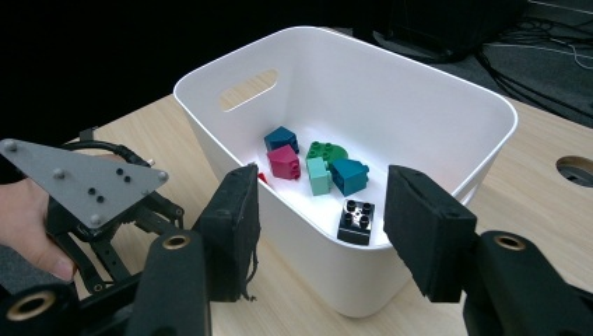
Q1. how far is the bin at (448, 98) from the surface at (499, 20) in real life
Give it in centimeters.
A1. 189.6 centimeters

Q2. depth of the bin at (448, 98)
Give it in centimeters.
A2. 26.3 centimeters

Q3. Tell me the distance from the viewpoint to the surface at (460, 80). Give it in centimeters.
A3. 24.6 centimeters

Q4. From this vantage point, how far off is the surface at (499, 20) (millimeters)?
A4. 1680 millimeters

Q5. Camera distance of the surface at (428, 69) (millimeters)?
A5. 264 millimeters

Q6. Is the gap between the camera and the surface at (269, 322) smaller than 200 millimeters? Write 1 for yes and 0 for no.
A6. 0

